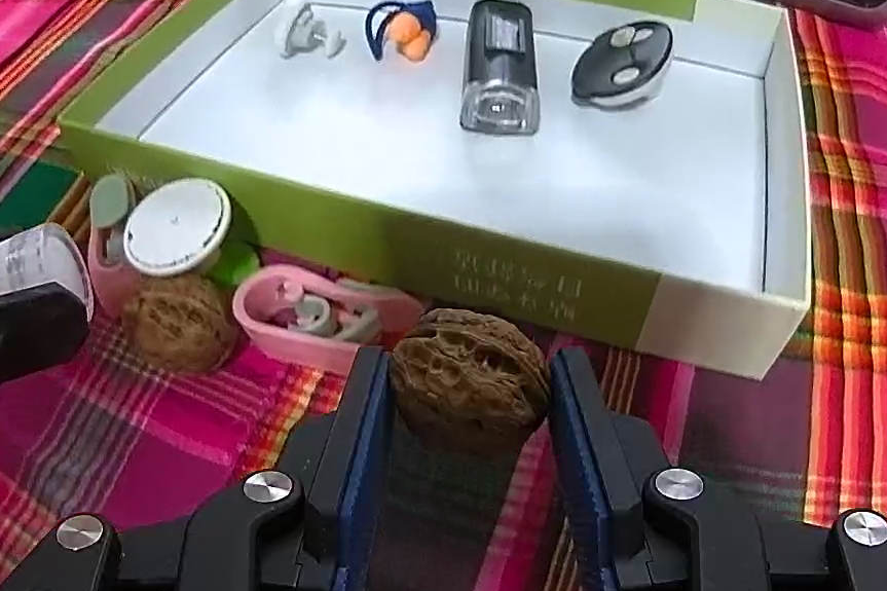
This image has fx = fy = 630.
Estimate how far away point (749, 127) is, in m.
0.22
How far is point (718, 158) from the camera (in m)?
0.21
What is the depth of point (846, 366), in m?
0.16
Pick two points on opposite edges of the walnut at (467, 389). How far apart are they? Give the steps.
Actual span ≈ 2.6 cm
Endpoints: (460, 453), (477, 314)
Span in pixels = √((477 − 460)² + (453 − 314)²) = 140 px
